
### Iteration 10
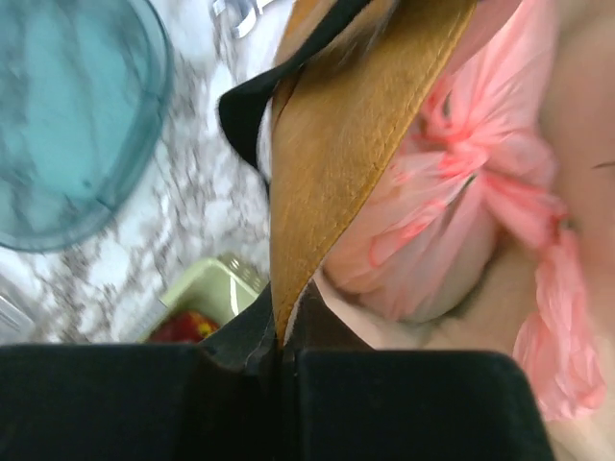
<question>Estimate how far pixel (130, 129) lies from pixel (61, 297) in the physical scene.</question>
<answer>About 204mm.</answer>

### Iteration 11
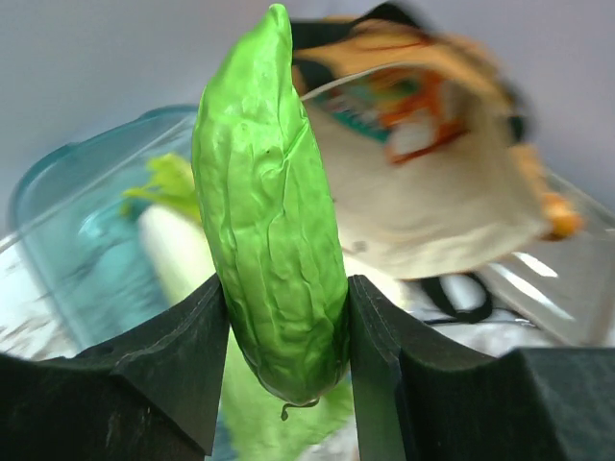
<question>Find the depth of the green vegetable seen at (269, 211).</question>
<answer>About 111mm.</answer>
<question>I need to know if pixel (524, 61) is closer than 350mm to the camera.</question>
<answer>No.</answer>
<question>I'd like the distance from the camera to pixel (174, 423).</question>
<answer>About 74mm.</answer>
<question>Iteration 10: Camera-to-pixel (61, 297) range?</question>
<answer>About 418mm.</answer>
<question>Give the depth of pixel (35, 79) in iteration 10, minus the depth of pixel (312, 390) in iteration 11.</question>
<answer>249mm.</answer>
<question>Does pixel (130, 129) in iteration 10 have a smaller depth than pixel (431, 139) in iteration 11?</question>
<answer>Yes.</answer>
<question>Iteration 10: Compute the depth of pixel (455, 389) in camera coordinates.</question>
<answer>About 32mm.</answer>
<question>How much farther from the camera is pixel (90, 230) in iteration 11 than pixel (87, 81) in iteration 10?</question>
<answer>58mm.</answer>
